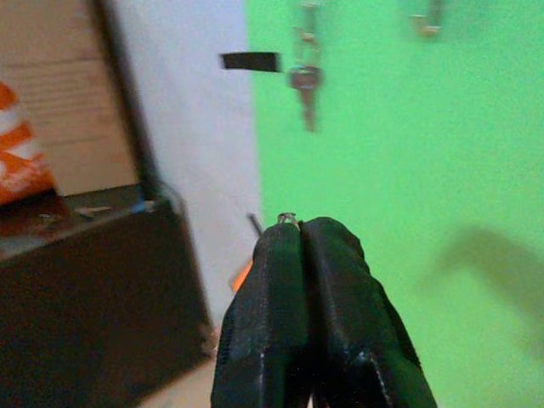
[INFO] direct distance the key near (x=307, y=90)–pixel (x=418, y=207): 12.2 cm
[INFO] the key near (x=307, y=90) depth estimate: 26.7 cm
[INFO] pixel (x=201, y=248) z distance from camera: 70.7 cm
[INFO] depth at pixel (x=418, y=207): 22.6 cm
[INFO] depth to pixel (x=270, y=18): 28.0 cm
